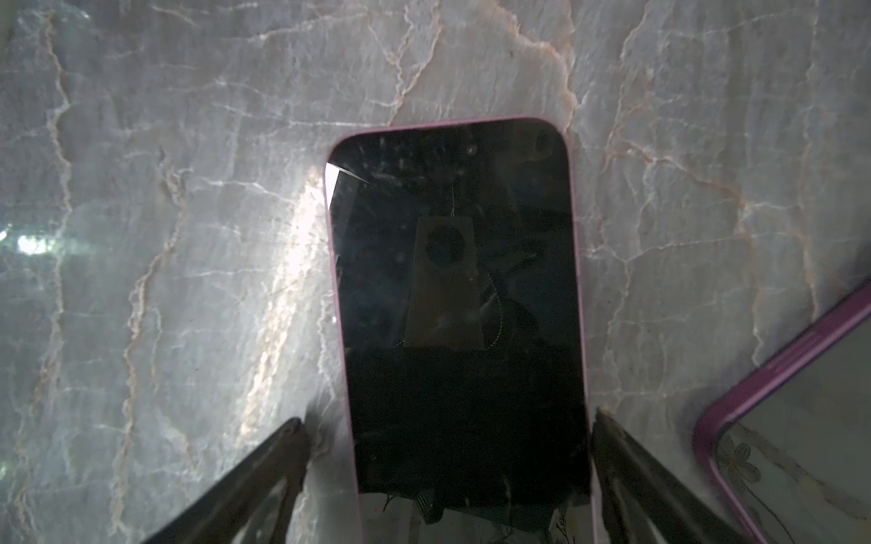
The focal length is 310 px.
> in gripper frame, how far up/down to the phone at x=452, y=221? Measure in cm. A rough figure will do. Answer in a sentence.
It's 5 centimeters up.
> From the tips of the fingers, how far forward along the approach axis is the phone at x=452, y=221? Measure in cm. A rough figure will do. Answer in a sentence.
That'd be 3 centimeters.
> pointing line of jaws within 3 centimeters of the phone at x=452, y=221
Nope.
